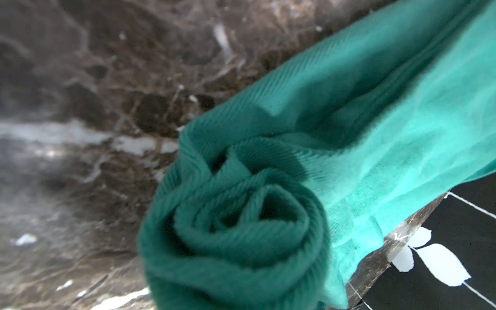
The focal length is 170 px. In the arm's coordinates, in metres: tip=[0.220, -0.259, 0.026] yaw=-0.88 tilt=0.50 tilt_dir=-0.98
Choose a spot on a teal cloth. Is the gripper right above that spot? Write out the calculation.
Teal cloth: pixel (396, 84)
Where the gripper would land: (235, 231)
Offset right in the picture ≈ 0.069 m
Offset up in the picture ≈ 0.077 m
Picture right, in the arm's axes = (cos(yaw), sin(yaw)) = (cos(-0.88), sin(-0.88)) = (0.637, -0.771)
Picture up, in the arm's axes = (-sin(yaw), cos(yaw)) = (0.771, 0.637)
Move = offset right × picture right + offset up × picture up = 0.069 × (0.637, -0.771) + 0.077 × (0.771, 0.637) = (0.103, -0.004) m
New position = tip + move = (0.220, -0.259) + (0.103, -0.004) = (0.323, -0.263) m
Length of the move = √(0.103² + (-0.004)²) = 0.103 m
Lined up (within 0.02 m)? 0.103 ≥ 0.02, so no
